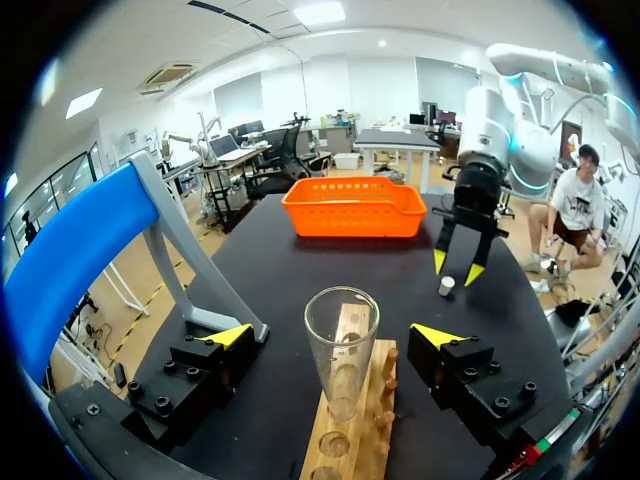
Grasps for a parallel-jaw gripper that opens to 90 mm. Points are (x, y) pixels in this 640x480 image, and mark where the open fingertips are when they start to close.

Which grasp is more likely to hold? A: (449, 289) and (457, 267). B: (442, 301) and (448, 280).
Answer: B

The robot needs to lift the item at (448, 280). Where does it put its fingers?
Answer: [[433, 285], [456, 294]]

